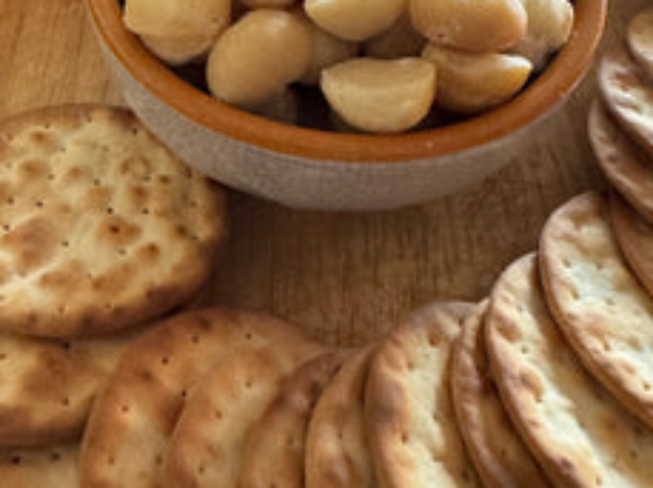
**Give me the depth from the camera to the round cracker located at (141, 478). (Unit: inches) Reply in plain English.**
Looking through the camera, the round cracker located at (141, 478) is about 10.6 inches away.

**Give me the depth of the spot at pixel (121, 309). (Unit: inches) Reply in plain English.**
Looking through the camera, the spot at pixel (121, 309) is about 11.5 inches away.

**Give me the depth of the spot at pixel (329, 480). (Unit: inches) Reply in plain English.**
Looking through the camera, the spot at pixel (329, 480) is about 10.3 inches away.

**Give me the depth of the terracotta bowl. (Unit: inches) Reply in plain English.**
Looking through the camera, the terracotta bowl is about 10.9 inches away.

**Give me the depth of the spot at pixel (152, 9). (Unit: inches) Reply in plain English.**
Looking through the camera, the spot at pixel (152, 9) is about 11.1 inches away.

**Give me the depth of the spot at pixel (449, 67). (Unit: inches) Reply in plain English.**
Looking through the camera, the spot at pixel (449, 67) is about 11.0 inches away.

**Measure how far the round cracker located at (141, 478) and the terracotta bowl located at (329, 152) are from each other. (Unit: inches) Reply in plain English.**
The actual distance between the round cracker located at (141, 478) and the terracotta bowl located at (329, 152) is close to 2.6 inches.

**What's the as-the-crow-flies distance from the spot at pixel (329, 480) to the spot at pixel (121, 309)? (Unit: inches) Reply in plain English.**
The direct distance between the spot at pixel (329, 480) and the spot at pixel (121, 309) works out to 2.1 inches.

